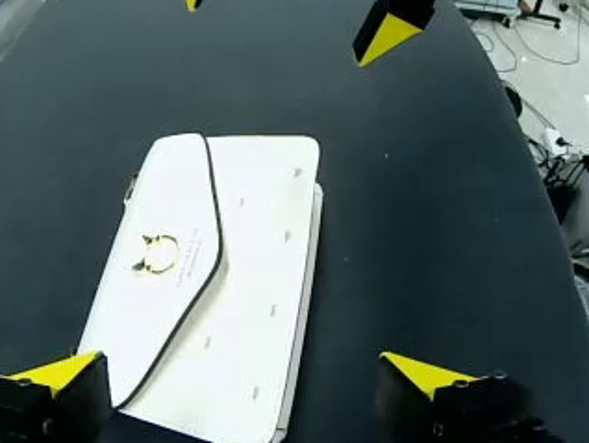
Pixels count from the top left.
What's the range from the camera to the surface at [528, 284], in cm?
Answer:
27.1 centimetres
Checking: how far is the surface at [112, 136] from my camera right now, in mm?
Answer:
359 millimetres
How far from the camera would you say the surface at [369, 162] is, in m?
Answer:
0.329 metres
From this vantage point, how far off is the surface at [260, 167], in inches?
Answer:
10.2 inches
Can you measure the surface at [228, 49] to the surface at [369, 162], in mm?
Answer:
220 millimetres
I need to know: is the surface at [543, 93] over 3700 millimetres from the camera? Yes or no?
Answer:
no
